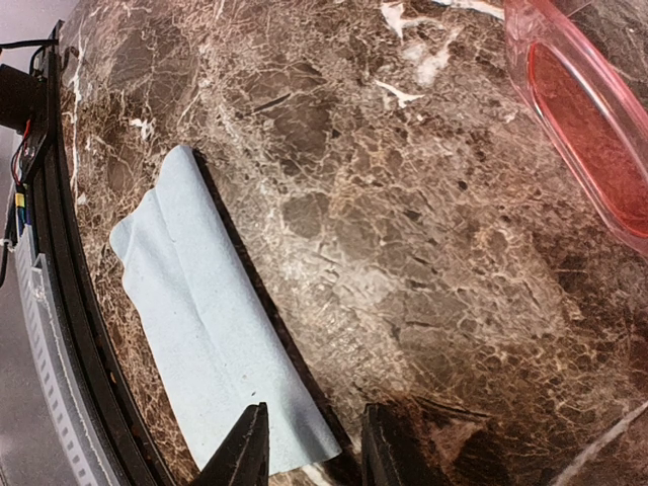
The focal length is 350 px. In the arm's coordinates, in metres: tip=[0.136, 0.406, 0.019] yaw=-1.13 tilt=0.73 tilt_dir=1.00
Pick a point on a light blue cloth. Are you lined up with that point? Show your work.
Light blue cloth: at (219, 353)
Spot straight below the gripper: (327, 412)
Offset right in the picture ~ -0.045 m
Offset up in the picture ~ 0.016 m
Picture right, in the arm's axes = (cos(yaw), sin(yaw)) = (cos(-1.13), sin(-1.13)) = (0.427, -0.904)
Picture up, in the arm's axes = (-sin(yaw), cos(yaw)) = (0.904, 0.427)
Move = offset right * picture right + offset up * picture up = -0.045 * (0.427, -0.904) + 0.016 * (0.904, 0.427) = (-0.005, 0.048) m
New position = tip + move = (0.136, 0.406) + (-0.005, 0.048) = (0.131, 0.454) m
Distance to move = sqrt((-0.005)**2 + 0.048**2) = 0.048 m
Lined up (within 0.02 m)? 0.048 >= 0.02, so no
